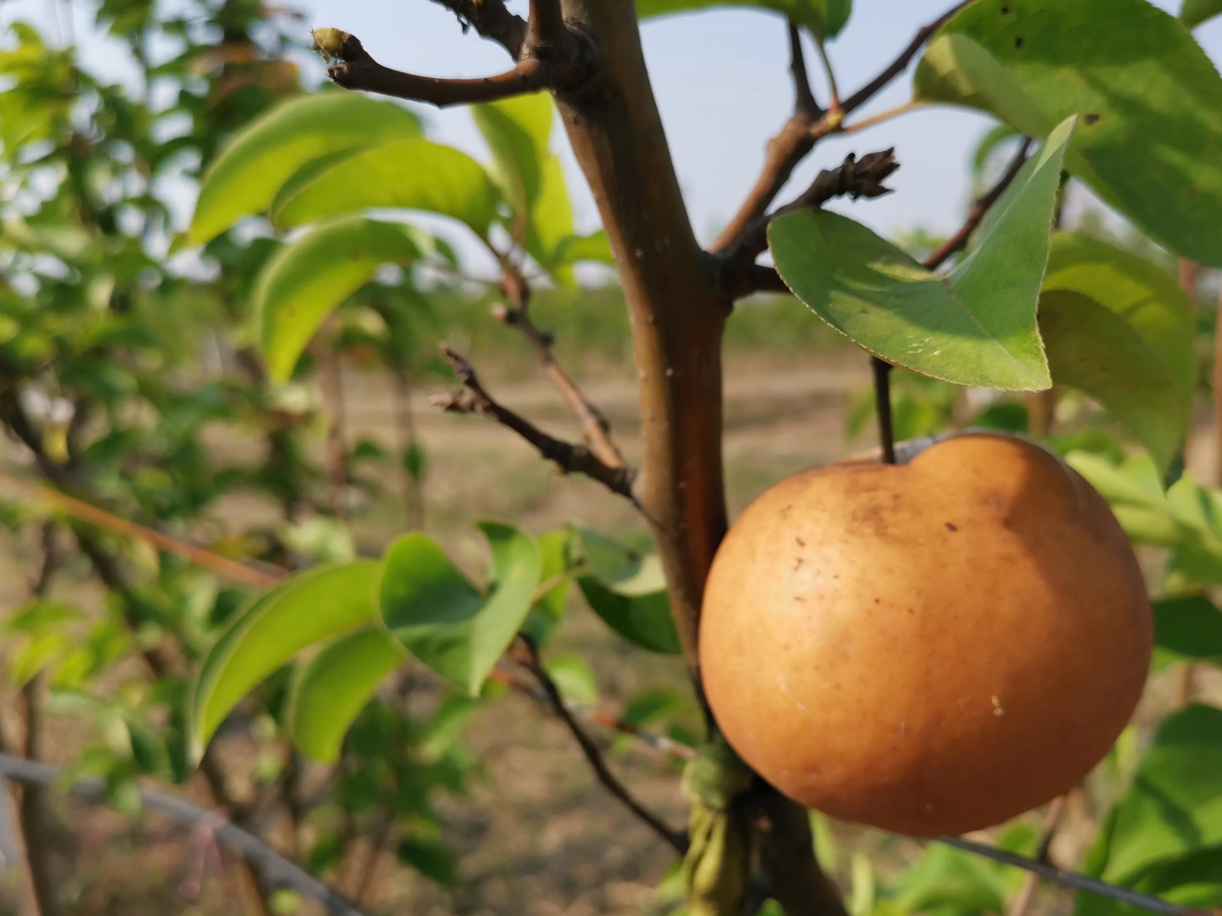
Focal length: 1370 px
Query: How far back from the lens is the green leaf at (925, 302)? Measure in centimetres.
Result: 25.1 cm.
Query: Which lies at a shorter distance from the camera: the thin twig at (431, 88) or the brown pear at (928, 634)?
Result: The thin twig.
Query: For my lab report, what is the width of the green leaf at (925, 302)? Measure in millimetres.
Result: 46 mm.
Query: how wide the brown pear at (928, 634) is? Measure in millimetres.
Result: 79 mm.
